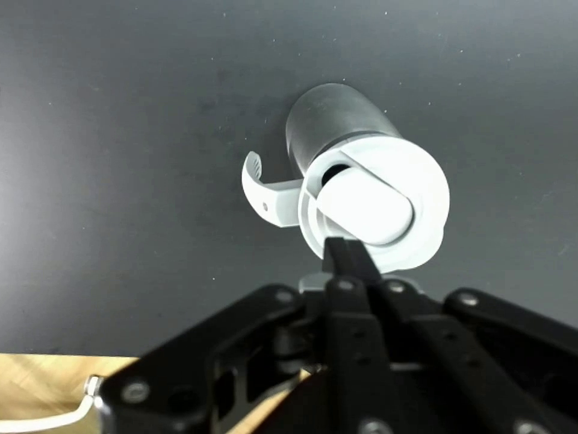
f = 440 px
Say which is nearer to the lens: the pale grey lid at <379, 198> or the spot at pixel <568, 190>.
The pale grey lid at <379, 198>
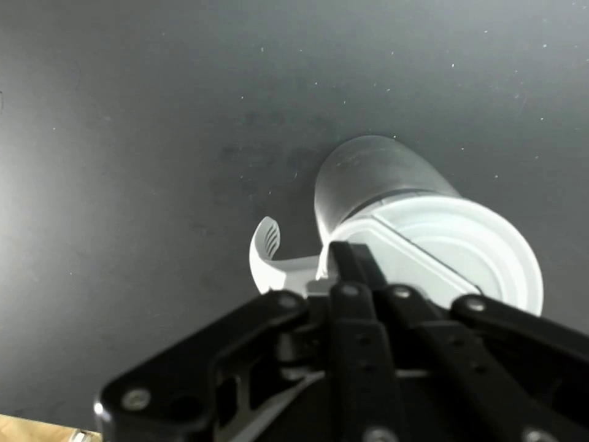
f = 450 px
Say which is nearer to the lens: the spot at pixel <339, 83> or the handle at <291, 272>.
The handle at <291, 272>
